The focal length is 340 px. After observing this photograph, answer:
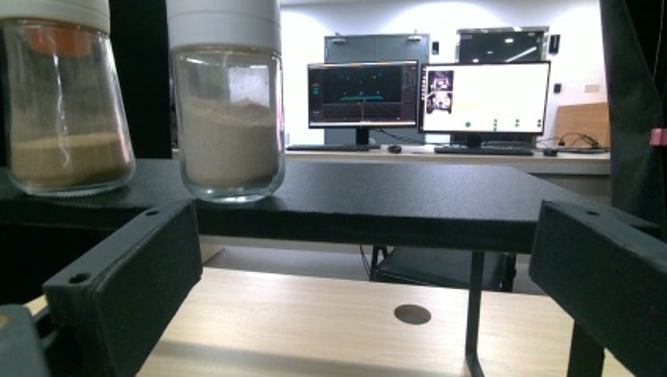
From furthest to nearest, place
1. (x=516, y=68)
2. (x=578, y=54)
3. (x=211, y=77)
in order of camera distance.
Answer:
1. (x=578, y=54)
2. (x=516, y=68)
3. (x=211, y=77)

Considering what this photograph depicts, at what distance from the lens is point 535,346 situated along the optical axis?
1.286ft

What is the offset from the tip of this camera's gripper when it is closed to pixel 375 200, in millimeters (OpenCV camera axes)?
(15, 0, 83)

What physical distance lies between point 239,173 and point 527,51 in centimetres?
388.1

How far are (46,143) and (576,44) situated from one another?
4092 millimetres

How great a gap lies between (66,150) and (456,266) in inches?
40.79

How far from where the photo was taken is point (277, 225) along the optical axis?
0.175m

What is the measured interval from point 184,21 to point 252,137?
72 mm

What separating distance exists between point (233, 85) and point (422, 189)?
5.18 inches

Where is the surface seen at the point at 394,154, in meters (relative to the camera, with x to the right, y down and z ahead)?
(0.285, -0.156, 1.589)

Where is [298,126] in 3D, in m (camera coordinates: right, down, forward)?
(-0.401, -0.724, 4.004)

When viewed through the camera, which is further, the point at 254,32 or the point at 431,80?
the point at 431,80

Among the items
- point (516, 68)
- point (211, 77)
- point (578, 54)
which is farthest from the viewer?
point (578, 54)

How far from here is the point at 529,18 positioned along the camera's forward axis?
3.262 meters

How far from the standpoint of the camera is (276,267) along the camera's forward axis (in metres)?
1.592

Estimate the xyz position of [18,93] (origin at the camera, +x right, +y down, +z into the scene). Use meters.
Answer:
(-0.198, -0.060, 0.214)

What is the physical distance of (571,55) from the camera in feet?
10.558

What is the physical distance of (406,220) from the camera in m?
0.163

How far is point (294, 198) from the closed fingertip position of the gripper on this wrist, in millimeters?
92

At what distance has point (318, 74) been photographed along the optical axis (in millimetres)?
1908

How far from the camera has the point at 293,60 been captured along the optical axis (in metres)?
3.916

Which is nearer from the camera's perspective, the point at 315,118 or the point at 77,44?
the point at 77,44

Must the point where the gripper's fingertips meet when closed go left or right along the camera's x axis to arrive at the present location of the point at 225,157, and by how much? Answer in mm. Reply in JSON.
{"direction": "left", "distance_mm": 68}

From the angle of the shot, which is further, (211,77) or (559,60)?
(559,60)

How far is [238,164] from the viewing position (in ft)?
0.631

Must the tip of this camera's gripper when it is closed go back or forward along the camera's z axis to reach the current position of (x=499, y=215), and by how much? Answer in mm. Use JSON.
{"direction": "forward", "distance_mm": 51}

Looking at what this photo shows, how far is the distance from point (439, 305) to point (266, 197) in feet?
1.200
